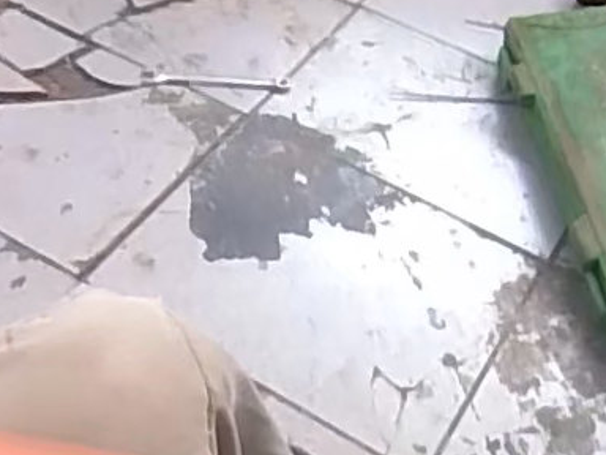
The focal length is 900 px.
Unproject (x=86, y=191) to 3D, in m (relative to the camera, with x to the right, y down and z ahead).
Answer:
(-0.246, -0.041, 1.038)

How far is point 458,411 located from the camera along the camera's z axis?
87.8cm

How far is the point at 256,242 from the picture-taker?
0.992 m

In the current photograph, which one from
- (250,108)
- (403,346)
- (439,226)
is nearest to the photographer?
(403,346)

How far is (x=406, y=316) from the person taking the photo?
3.104 ft

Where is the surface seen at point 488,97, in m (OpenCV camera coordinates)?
(0.239, -0.168, 1.147)

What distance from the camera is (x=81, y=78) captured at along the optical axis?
3.828 ft

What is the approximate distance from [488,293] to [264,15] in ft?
1.759

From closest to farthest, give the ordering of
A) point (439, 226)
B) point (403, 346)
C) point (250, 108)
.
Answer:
point (403, 346) < point (439, 226) < point (250, 108)

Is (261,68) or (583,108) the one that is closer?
(583,108)

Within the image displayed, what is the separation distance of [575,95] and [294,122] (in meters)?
0.342

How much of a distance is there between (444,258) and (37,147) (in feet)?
1.618

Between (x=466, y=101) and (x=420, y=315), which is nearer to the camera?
(x=420, y=315)

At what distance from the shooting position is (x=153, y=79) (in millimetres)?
1169

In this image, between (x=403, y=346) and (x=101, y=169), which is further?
(x=101, y=169)

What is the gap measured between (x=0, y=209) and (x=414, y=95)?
20.57 inches

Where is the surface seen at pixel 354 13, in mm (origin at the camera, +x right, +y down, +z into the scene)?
(72, -301, 1260)

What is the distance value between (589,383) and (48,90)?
0.732 m

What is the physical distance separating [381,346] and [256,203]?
225 millimetres

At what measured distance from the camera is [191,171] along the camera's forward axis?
105.7 centimetres

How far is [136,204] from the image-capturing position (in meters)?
1.024

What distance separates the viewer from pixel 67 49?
1.197 meters

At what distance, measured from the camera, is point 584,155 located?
39.89 inches
